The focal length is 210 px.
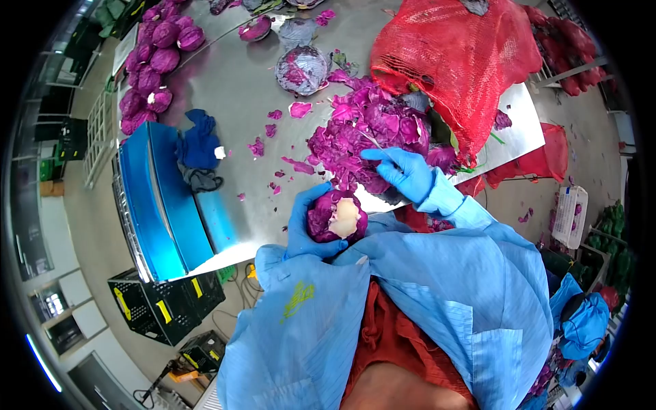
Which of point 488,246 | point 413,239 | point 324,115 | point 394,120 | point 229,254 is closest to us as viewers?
point 488,246

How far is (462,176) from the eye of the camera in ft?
1.613

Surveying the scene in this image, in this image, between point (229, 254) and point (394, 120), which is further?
point (229, 254)

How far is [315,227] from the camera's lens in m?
0.324

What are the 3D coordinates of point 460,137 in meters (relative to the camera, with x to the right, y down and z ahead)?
(0.340, -0.169, 0.410)

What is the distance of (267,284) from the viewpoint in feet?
1.148

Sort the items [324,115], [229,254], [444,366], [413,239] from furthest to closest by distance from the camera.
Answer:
[229,254] → [324,115] → [413,239] → [444,366]

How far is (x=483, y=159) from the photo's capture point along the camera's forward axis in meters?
0.472

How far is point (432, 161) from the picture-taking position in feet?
1.577

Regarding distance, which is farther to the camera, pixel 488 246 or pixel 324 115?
pixel 324 115

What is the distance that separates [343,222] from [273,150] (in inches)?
14.06

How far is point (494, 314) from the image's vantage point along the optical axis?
0.139 meters

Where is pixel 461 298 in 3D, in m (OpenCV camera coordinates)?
(0.155, 0.101, 0.177)

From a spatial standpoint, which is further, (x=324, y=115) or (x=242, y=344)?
(x=324, y=115)

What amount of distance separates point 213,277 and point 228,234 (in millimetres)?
728

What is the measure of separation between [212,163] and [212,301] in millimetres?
891

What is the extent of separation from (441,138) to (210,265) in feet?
2.650

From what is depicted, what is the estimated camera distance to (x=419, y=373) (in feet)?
0.399

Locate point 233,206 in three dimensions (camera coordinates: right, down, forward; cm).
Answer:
(-26.6, 0.0, 60.4)

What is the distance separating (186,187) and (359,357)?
663 millimetres

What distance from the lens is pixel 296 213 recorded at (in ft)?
1.093

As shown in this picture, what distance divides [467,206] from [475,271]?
155mm

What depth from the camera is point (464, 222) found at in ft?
0.988
